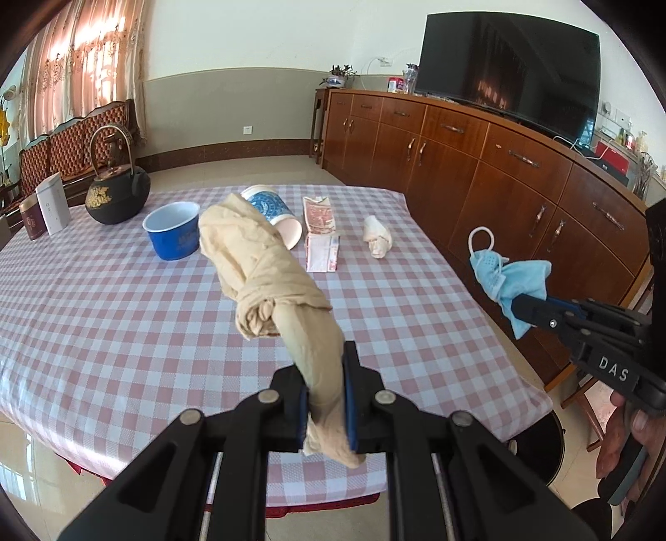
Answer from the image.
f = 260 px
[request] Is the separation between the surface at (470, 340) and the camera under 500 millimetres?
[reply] Yes.
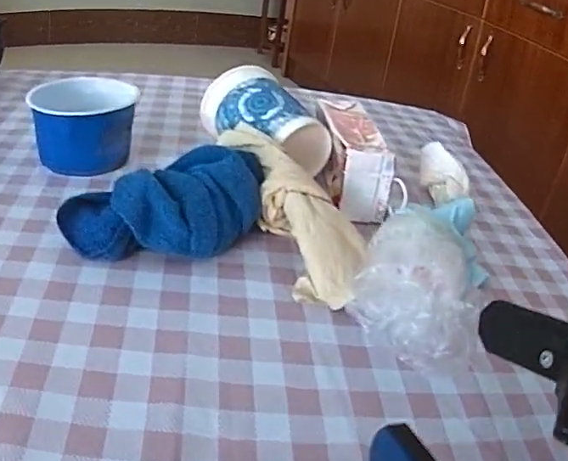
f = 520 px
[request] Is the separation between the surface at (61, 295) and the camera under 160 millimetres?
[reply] No.
